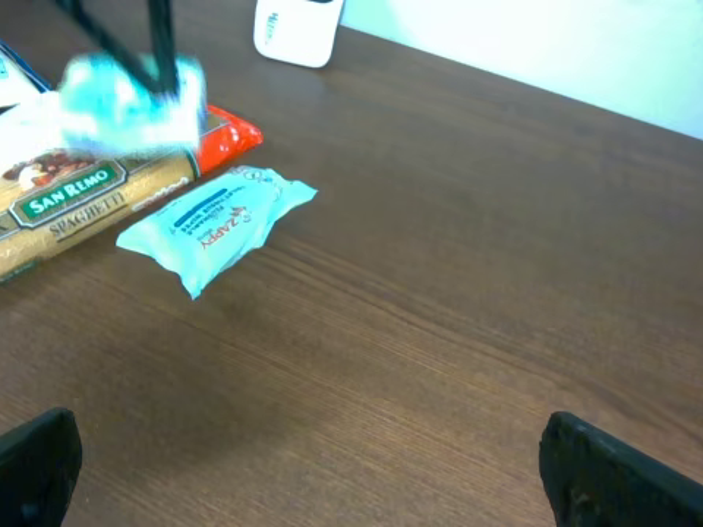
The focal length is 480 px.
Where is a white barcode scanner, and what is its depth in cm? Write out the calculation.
Position in the image: (289, 49)
Edge pixels: (254, 33), (334, 33)
Apparent size = 334 − 254 = 80 px
Real size ≈ 9.2 cm
Distance = focal length × real size / apparent size = 480 × 9.2 / 80 = 55.2 cm
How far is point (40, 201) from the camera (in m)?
0.320
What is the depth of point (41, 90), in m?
0.396
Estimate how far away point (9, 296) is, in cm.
31.0
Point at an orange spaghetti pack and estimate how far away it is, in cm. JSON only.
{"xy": [41, 195], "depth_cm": 32.3}
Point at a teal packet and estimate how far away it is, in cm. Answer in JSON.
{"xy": [214, 224], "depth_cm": 32.5}
